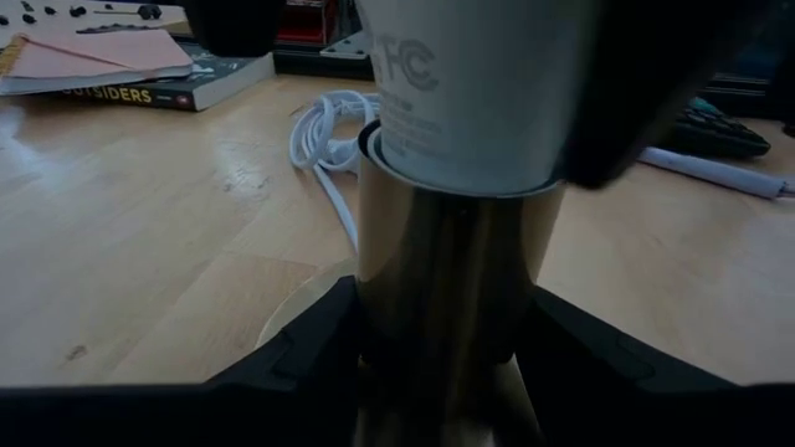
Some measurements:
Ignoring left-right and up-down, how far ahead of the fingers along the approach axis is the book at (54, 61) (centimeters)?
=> 24.1 centimeters
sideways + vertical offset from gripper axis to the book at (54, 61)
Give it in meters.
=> 0.283 meters left; 0.071 meters up
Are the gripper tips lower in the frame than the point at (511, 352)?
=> no
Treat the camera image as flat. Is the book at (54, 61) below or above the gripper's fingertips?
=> above
